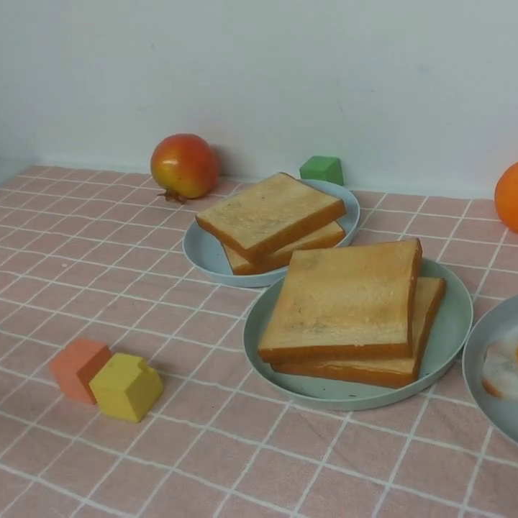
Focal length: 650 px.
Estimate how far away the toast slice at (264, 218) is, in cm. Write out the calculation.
Physical size ≈ 11.4 cm
Endpoints: (220, 242), (319, 190)
Apparent size = sqrt((319 - 220)^2 + (242 - 190)^2) = 112 px
Distance = focal length * physical size / apparent size = 650 * 11.4 / 112 = 66.2 cm
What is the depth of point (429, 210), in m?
0.673
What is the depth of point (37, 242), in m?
0.783
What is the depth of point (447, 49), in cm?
59.8
